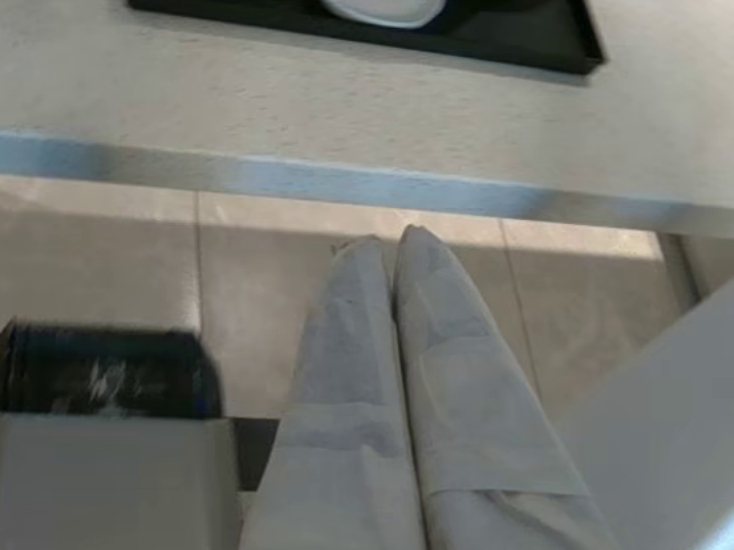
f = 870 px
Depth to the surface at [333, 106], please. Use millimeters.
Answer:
583mm
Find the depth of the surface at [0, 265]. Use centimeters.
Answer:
138.8cm
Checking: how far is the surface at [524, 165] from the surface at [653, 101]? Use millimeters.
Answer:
150mm
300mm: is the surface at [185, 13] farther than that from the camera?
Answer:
yes
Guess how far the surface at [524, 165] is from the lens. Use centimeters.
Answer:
61.5cm
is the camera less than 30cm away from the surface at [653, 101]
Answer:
no
